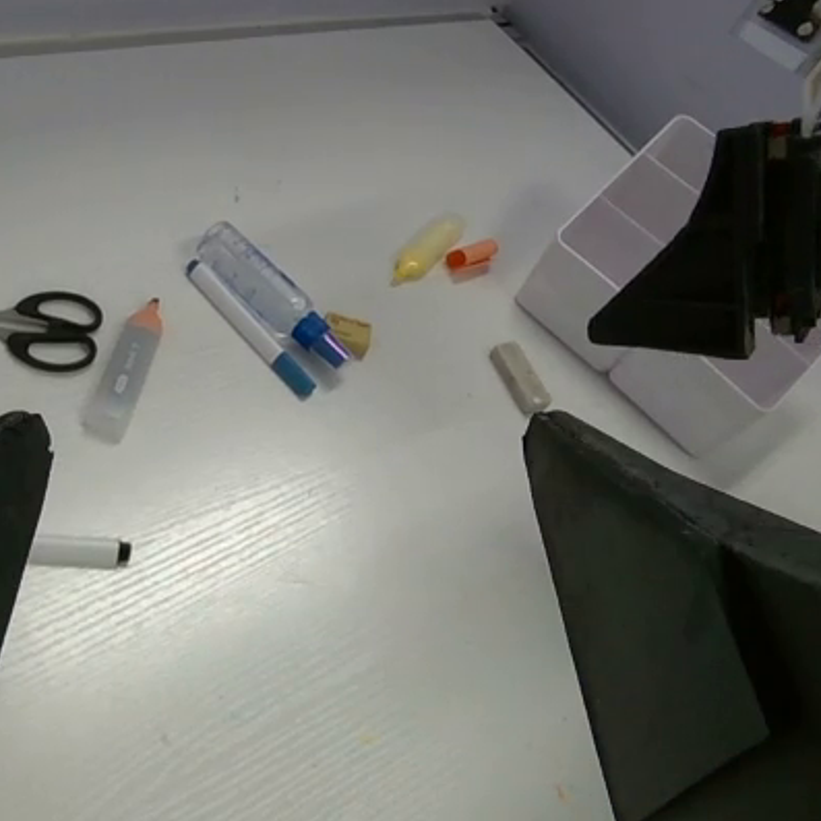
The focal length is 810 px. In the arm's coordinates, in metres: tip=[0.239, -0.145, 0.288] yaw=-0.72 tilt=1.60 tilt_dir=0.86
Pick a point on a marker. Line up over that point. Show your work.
Marker: pixel (234, 311)
Spot straight below the gripper: (121, 776)
Error right in the picture: about 0.031 m
Error up in the picture: about 0.277 m
Picture right, in the arm's axes = (cos(yaw), sin(yaw)) = (cos(-0.72), sin(-0.72)) = (0.752, -0.659)
Picture up, in the arm's axes = (-sin(yaw), cos(yaw)) = (0.659, 0.752)
Move = error right * picture right + error up * picture up = 0.031 * (0.752, -0.659) + 0.277 * (0.659, 0.752) = (0.206, 0.188) m
New position = tip + move = (0.239, -0.145) + (0.206, 0.188) = (0.445, 0.043) m
Length of the move = sqrt(0.206^2 + 0.188^2) = 0.279 m
Lined up before moving (within 0.02 m)? 0.279 >= 0.02, so no
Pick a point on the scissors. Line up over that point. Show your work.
Scissors: pixel (23, 327)
Spot straight below the gripper: (121, 776)
Error right in the picture: about -0.095 m
Error up in the picture: about 0.234 m
Picture right, in the arm's axes = (cos(yaw), sin(yaw)) = (cos(-0.72), sin(-0.72)) = (0.752, -0.659)
Picture up, in the arm's axes = (-sin(yaw), cos(yaw)) = (0.659, 0.752)
Move = error right * picture right + error up * picture up = -0.095 * (0.752, -0.659) + 0.234 * (0.659, 0.752) = (0.083, 0.239) m
New position = tip + move = (0.239, -0.145) + (0.083, 0.239) = (0.322, 0.094) m
Length of the move = sqrt(0.083^2 + 0.239^2) = 0.253 m
Lined up before moving (within 0.02 m)? 0.253 >= 0.02, so no
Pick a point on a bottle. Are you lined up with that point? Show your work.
Bottle: pixel (238, 263)
Spot straight below the gripper: (121, 776)
Error right in the picture: about 0.028 m
Error up in the picture: about 0.304 m
Picture right, in the arm's axes = (cos(yaw), sin(yaw)) = (cos(-0.72), sin(-0.72)) = (0.752, -0.659)
Picture up, in the arm's axes = (-sin(yaw), cos(yaw)) = (0.659, 0.752)
Move = error right * picture right + error up * picture up = 0.028 * (0.752, -0.659) + 0.304 * (0.659, 0.752) = (0.221, 0.210) m
New position = tip + move = (0.239, -0.145) + (0.221, 0.210) = (0.460, 0.065) m
Length of the move = sqrt(0.221^2 + 0.210^2) = 0.305 m
Lined up (within 0.02 m)? 0.305 >= 0.02, so no
